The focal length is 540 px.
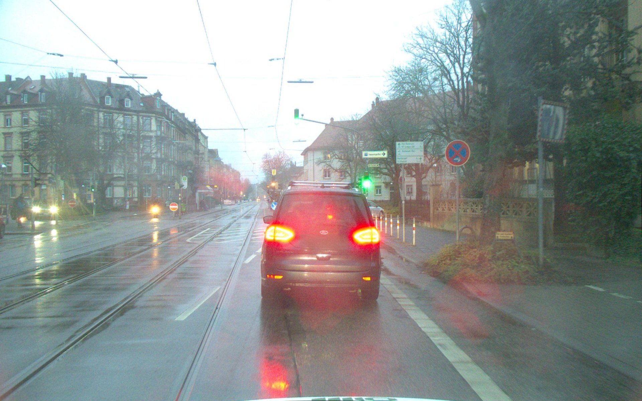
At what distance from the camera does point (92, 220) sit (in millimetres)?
46848

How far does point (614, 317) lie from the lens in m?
7.31

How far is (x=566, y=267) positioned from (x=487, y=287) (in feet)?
9.87

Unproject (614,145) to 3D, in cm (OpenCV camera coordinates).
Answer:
(660, -113, 1236)

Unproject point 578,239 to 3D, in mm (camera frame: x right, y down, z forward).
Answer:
(7423, 1172, 15881)

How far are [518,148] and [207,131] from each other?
101 feet

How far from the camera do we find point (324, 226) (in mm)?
7500

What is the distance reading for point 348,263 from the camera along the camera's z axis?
24.7 ft

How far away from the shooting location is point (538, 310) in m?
8.11

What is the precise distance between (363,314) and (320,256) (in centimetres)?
98

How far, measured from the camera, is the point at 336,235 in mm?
7532

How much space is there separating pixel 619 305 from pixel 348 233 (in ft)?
13.7

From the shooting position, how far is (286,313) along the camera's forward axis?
7.42 meters

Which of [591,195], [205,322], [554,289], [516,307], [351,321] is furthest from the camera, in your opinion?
[591,195]

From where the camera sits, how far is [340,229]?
754 cm

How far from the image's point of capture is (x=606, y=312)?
753 centimetres

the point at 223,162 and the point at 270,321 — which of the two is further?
the point at 223,162

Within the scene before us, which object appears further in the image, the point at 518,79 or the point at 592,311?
the point at 518,79

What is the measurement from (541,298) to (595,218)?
209 inches

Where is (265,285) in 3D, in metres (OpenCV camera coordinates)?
(-0.83, 1.17, 7.45)

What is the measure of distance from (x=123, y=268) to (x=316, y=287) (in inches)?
271

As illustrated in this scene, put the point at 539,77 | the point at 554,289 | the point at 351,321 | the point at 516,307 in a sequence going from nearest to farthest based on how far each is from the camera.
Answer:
the point at 351,321
the point at 516,307
the point at 554,289
the point at 539,77

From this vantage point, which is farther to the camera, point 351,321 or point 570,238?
point 570,238
